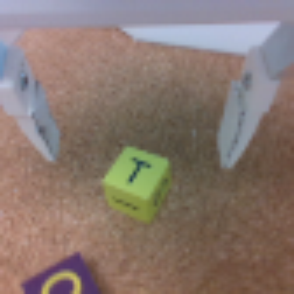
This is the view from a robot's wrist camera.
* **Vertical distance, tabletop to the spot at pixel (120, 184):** 4cm
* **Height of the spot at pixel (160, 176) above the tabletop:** 3cm
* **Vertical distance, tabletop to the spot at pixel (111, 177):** 4cm
